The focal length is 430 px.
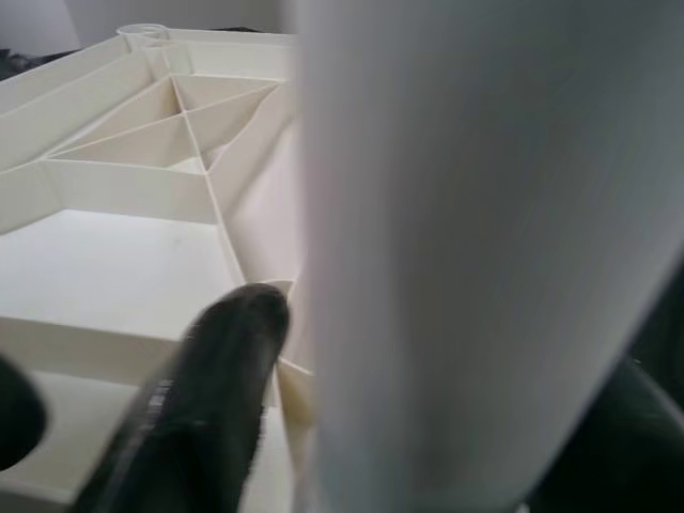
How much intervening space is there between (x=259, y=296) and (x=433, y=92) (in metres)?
0.052

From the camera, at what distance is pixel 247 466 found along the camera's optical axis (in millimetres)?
67

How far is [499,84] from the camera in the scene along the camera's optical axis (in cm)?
4.8

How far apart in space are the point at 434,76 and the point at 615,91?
0.065 ft

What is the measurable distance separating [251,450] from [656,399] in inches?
2.32

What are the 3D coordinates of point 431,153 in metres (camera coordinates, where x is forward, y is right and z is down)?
(0.054, 0.011, -0.012)

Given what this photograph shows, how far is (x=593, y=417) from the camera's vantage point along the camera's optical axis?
6.0 cm

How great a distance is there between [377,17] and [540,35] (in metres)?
0.019

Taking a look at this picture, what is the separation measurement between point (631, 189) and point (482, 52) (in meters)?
0.026

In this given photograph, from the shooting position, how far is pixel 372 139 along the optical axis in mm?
56

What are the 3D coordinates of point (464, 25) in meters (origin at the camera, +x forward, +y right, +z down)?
(0.047, 0.014, -0.025)

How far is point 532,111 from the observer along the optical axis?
0.048 metres

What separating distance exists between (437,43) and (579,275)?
0.114 ft

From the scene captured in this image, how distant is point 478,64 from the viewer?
48 millimetres

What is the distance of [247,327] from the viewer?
7.5 centimetres

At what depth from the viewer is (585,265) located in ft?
0.186

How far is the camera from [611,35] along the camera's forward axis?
0.148 ft

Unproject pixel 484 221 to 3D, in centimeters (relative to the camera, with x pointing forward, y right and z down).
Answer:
(5.5, 1.8, -0.4)
